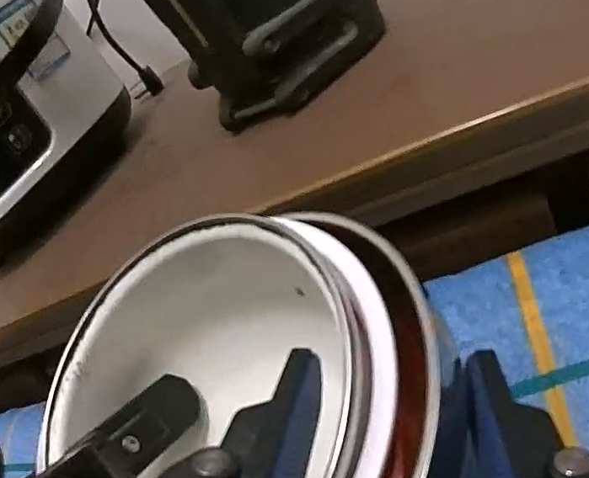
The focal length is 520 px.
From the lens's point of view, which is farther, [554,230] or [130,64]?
[130,64]

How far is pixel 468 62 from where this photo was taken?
21.2 cm

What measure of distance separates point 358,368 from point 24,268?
327 millimetres

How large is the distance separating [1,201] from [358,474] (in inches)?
13.31

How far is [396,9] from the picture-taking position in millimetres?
316

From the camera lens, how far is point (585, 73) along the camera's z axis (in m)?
0.161

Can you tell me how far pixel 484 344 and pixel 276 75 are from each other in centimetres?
17.2

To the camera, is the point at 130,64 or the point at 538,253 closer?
the point at 538,253

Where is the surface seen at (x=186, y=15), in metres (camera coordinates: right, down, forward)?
(-0.057, -0.110, 0.237)

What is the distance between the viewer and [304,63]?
263 mm

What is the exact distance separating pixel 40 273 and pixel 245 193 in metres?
0.181

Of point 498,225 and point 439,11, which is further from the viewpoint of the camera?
point 439,11

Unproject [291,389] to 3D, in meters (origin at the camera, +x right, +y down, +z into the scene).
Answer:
(-0.001, 0.030, 0.102)

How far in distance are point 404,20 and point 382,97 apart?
9.8cm

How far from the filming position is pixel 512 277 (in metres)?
0.174

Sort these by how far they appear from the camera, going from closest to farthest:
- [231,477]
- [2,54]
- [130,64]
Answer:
[231,477] < [2,54] < [130,64]

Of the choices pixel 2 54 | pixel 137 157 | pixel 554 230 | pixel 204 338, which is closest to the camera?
pixel 204 338

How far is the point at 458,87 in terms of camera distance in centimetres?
19.9

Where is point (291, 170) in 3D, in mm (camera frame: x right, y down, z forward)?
(-2, -29, 222)

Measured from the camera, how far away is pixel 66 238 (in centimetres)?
33.8

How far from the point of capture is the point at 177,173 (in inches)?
11.70

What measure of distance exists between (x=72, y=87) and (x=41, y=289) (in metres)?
0.150

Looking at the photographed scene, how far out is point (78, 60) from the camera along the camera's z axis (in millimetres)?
356
